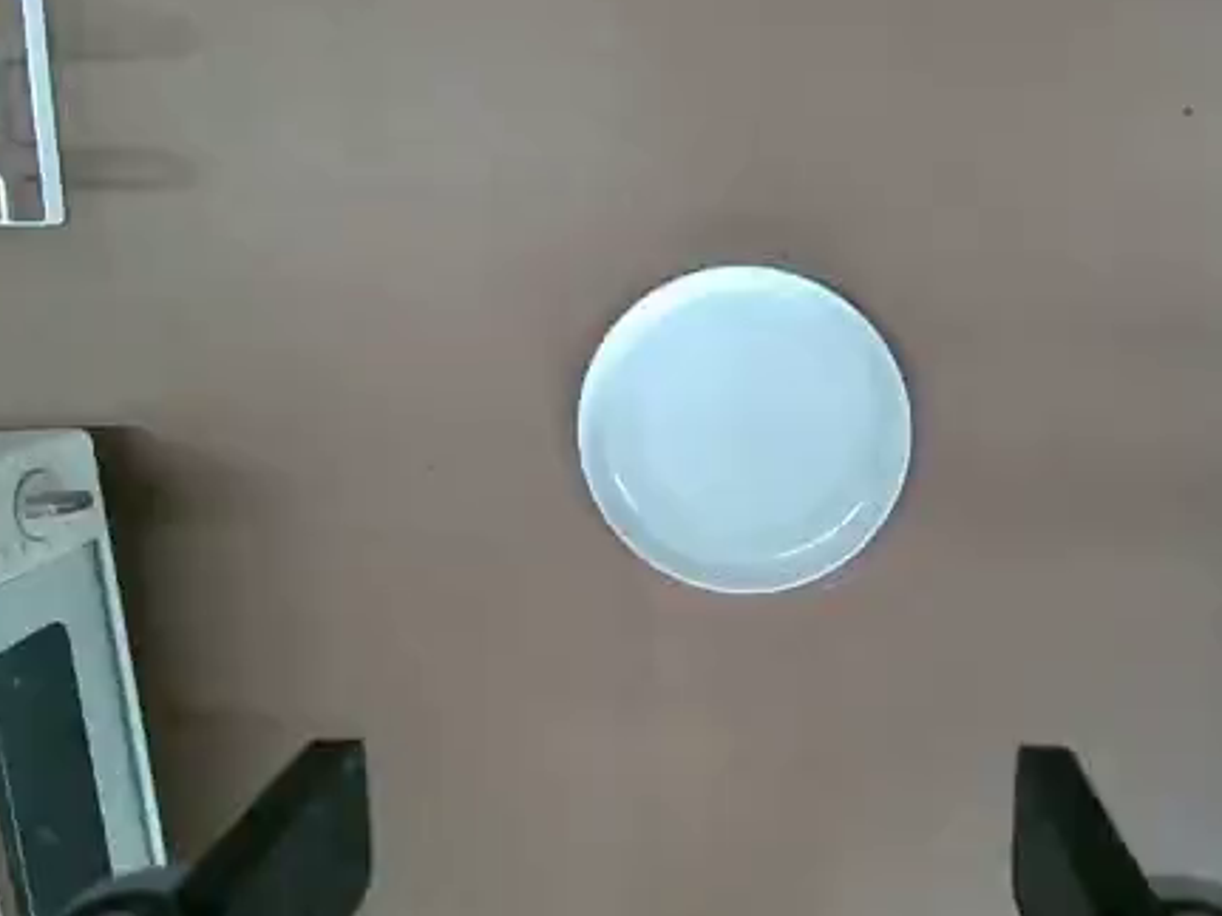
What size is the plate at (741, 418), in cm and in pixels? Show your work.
Actual size ≈ 18.4 cm
Edge pixels: (579, 429), (908, 429)
Apparent size = 908 - 579 = 329 px
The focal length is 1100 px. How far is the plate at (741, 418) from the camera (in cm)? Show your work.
Distance = focal length × actual size / apparent size = 1100 × 18.4 / 329 = 61.5 cm
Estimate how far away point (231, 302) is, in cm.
63.6
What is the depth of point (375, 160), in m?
0.616
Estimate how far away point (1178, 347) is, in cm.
61.0
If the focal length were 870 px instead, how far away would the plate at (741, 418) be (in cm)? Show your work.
Distance = focal length × actual size / apparent size = 870 × 18.4 / 329 = 48.7 cm
